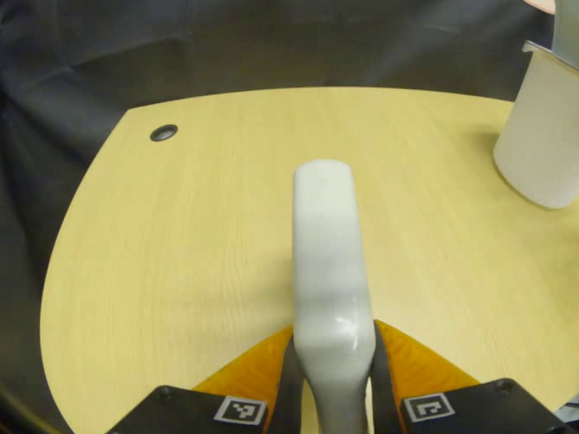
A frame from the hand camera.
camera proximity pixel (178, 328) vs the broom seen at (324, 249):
the broom seen at (324, 249)
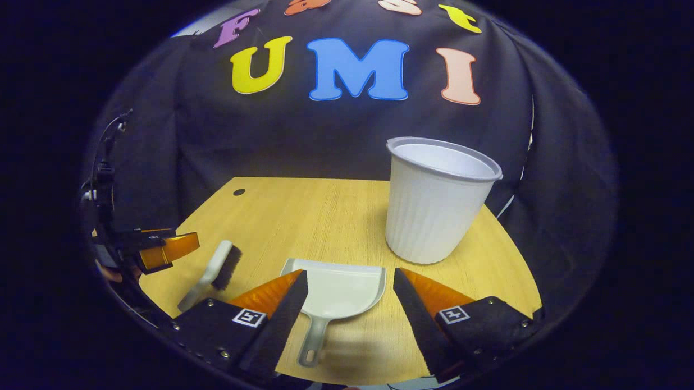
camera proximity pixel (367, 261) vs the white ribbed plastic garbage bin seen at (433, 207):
the white ribbed plastic garbage bin seen at (433, 207)
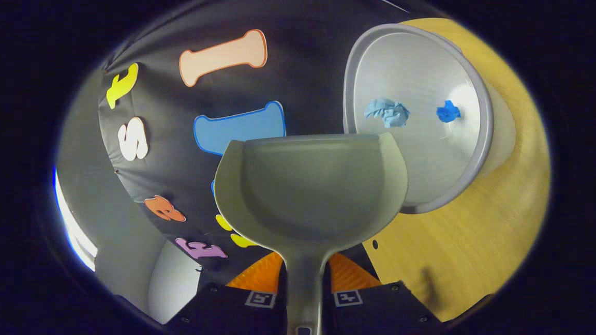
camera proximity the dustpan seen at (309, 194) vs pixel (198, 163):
the dustpan seen at (309, 194)
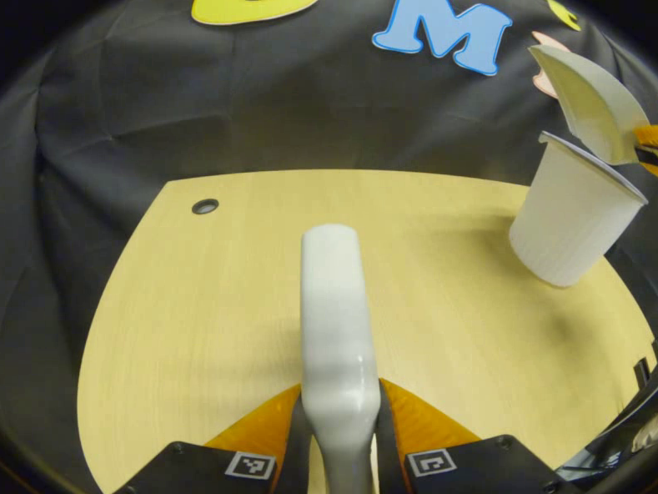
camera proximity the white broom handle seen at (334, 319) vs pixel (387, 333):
the white broom handle seen at (334, 319)
